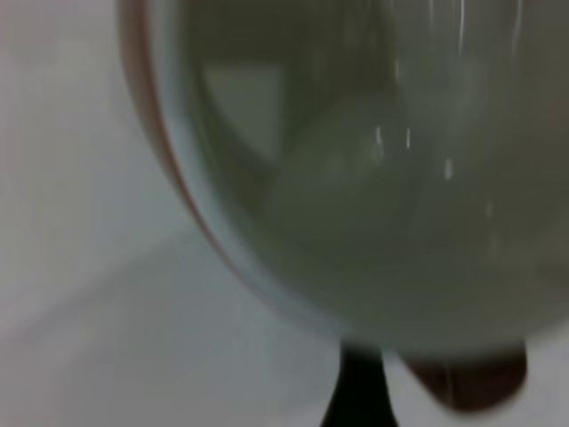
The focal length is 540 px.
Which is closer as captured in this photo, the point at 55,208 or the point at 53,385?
the point at 55,208

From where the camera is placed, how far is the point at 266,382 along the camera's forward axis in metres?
0.19

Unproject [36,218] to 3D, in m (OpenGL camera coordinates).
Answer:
(-0.069, 0.000, -0.153)

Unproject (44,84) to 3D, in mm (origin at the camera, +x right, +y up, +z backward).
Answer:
(-61, 35, -141)

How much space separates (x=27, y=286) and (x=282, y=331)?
0.08 metres

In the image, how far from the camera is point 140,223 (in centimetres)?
16.0

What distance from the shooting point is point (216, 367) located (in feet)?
0.60

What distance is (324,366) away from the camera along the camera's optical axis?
192mm

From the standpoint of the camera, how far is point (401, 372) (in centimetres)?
20.3

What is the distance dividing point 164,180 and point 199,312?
4.6 cm

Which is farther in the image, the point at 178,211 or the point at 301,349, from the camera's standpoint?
the point at 301,349

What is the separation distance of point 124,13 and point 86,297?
8.3 cm

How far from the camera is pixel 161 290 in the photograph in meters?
0.17

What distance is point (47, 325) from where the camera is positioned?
0.544 feet

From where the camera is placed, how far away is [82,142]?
14.8 cm

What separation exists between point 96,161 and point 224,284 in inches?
2.13

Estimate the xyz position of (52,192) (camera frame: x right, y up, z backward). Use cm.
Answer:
(-6.3, 0.7, -15.2)

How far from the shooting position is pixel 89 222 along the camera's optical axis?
0.16 meters

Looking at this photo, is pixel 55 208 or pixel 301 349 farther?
pixel 301 349

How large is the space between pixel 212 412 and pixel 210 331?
0.108ft

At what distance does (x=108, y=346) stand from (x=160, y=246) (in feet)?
0.12
